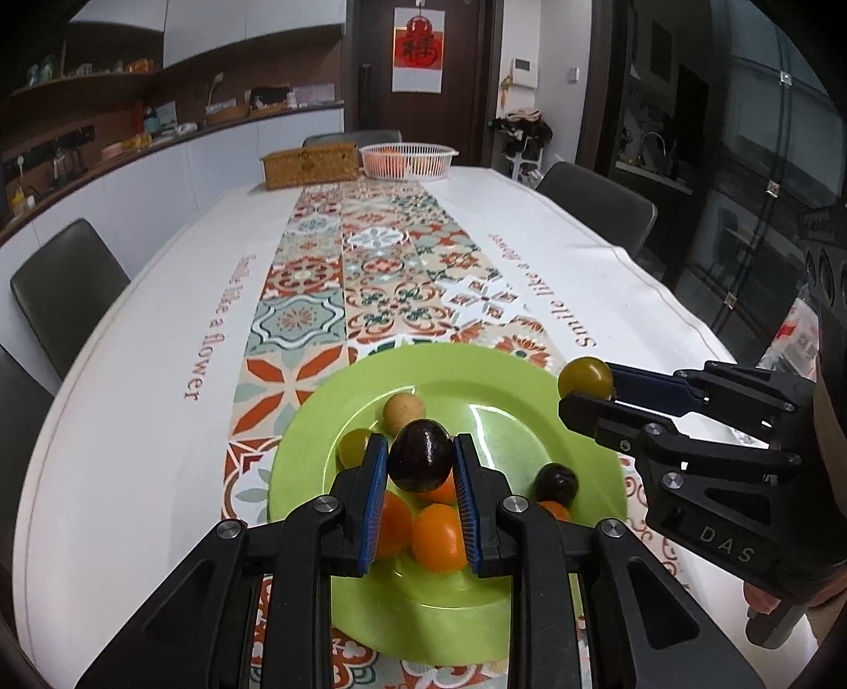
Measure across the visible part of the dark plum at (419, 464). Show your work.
Real size: about 2.8 cm
Opposite edges: (410, 492), (434, 420)
Size in the image = sqrt((434 - 410)^2 + (492 - 420)^2) = 76 px
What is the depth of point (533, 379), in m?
0.235
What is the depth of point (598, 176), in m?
0.566
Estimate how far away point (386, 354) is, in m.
0.245
